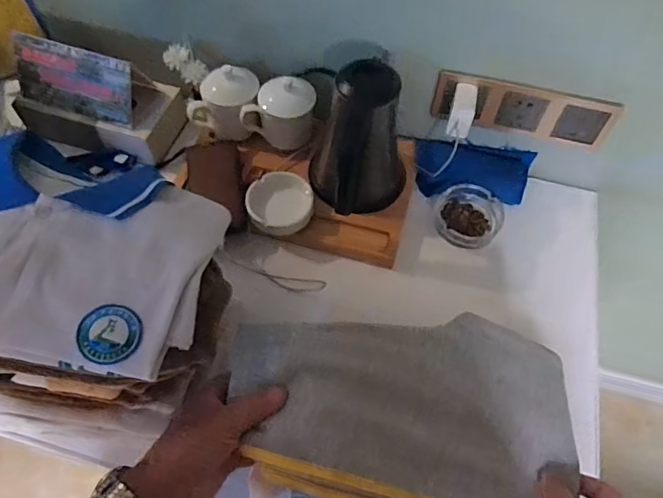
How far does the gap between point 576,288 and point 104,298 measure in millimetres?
630

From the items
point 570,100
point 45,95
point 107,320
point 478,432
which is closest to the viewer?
point 107,320

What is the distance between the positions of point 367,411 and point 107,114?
0.621 m

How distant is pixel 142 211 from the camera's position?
0.516 meters

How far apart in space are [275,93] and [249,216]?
0.196 metres

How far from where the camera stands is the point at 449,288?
0.742 m

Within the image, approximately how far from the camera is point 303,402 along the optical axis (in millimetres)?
480

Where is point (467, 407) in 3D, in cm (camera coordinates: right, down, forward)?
(13.4, 15.6, 50.0)

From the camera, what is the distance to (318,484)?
445 mm

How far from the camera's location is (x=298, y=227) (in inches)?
29.89

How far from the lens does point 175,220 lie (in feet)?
1.662

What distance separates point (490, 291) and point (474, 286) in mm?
24

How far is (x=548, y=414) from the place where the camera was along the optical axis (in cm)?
51.5

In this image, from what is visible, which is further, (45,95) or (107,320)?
(45,95)

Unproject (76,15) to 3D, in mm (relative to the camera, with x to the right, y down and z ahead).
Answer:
(-452, -413, 899)

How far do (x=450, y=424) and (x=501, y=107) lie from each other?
19.33 inches

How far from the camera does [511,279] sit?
751 mm

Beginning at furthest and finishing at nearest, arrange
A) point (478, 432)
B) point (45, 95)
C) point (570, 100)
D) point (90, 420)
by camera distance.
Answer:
point (45, 95) > point (570, 100) > point (90, 420) > point (478, 432)

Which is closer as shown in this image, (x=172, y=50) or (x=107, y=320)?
(x=107, y=320)

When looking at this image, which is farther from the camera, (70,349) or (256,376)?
(256,376)

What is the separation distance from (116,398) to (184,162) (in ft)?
1.405

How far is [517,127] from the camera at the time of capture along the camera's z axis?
30.53 inches

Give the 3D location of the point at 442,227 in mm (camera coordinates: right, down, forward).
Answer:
(173, -33, 792)
